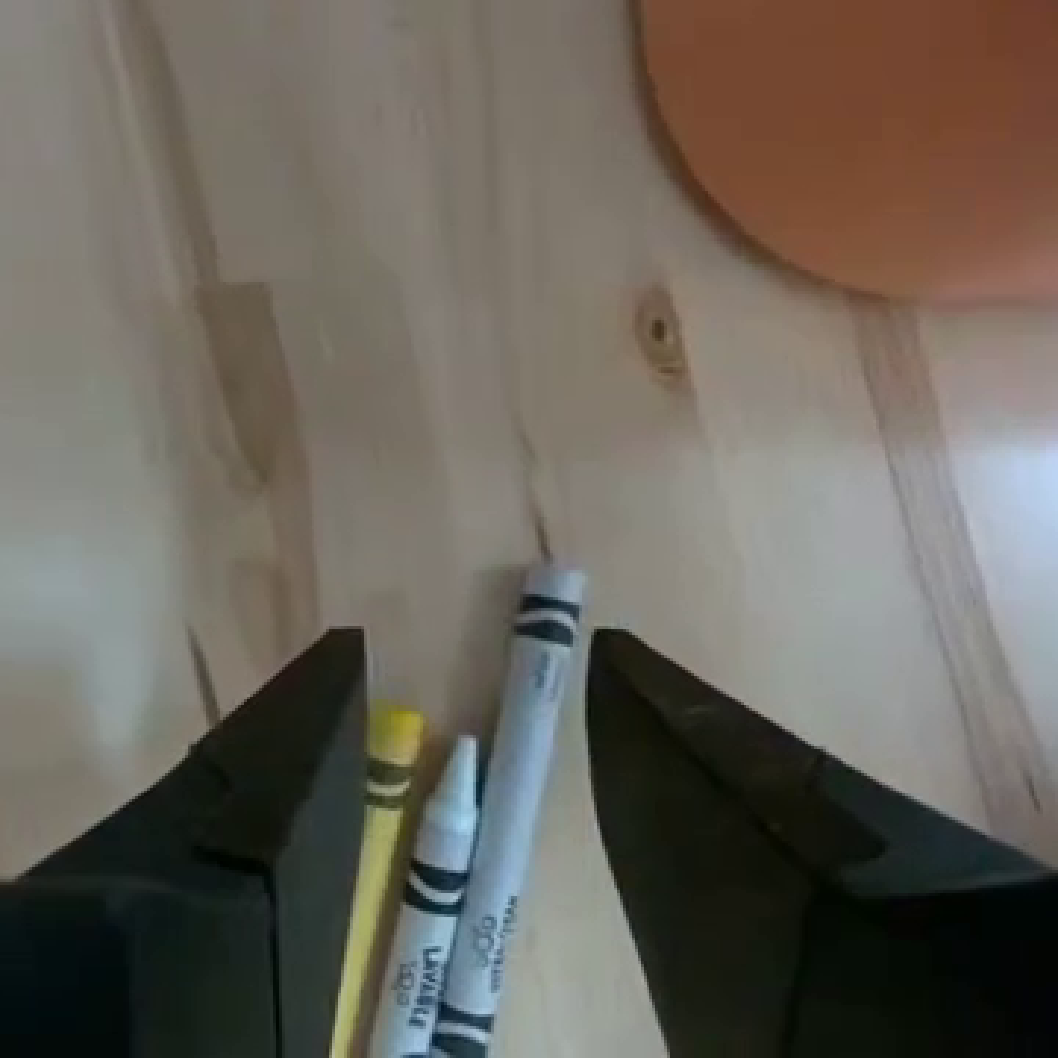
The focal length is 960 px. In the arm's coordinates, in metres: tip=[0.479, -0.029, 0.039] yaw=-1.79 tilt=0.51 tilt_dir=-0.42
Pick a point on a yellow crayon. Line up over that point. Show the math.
Yellow crayon: at (395, 733)
Spot straight below the gripper: (449, 680)
Gap right in the picture ≈ -0.009 m
Gap up in the picture ≈ -0.007 m
Picture right, in the arm's axes = (cos(yaw), sin(yaw)) = (cos(-1.79), sin(-1.79)) = (-0.217, -0.976)
Picture up, in the arm's axes = (-sin(yaw), cos(yaw)) = (0.976, -0.217)
Move = gap right × picture right + gap up × picture up = -0.009 × (-0.217, -0.976) + (-0.007) × (0.976, -0.217) = (-0.005, 0.010) m
New position = tip + move = (0.479, -0.029) + (-0.005, 0.010) = (0.474, -0.019) m
Distance to move = √((-0.005)² + 0.010²) = 0.011 m
Lined up already (within 0.02 m)? 0.011 < 0.02, so yes
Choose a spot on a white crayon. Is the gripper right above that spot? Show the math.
White crayon: at (559, 586)
Spot straight below the gripper: (449, 680)
Gap right in the picture ≈ 0.016 m
Gap up in the picture ≈ 0.015 m
Picture right, in the arm's axes = (cos(yaw), sin(yaw)) = (cos(-1.79), sin(-1.79)) = (-0.217, -0.976)
Picture up, in the arm's axes = (-sin(yaw), cos(yaw)) = (0.976, -0.217)
Move = gap right × picture right + gap up × picture up = 0.016 × (-0.217, -0.976) + 0.015 × (0.976, -0.217) = (0.011, -0.019) m
New position = tip + move = (0.479, -0.029) + (0.011, -0.019) = (0.490, -0.048) m
Distance to move = √(0.011² + (-0.019)²) = 0.022 m
Lined up (within 0.02 m)? 0.022 ≥ 0.02, so no
